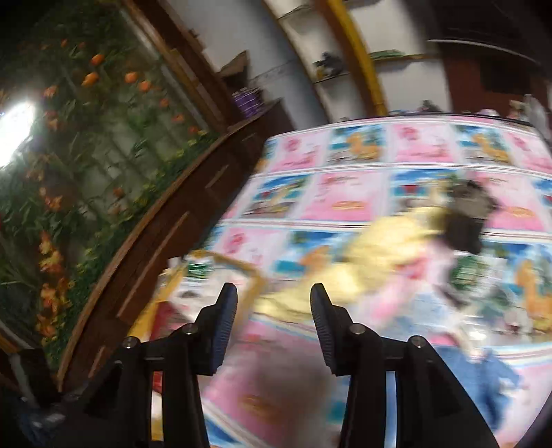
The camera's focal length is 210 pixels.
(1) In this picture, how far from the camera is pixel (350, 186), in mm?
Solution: 333mm.
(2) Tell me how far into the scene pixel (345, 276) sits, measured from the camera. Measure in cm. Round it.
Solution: 20cm.
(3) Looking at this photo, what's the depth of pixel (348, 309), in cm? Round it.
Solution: 21cm.
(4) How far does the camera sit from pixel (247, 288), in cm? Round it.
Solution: 24cm.
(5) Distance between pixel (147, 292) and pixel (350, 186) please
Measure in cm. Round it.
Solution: 101cm.
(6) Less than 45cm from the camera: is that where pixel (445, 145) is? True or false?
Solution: True.
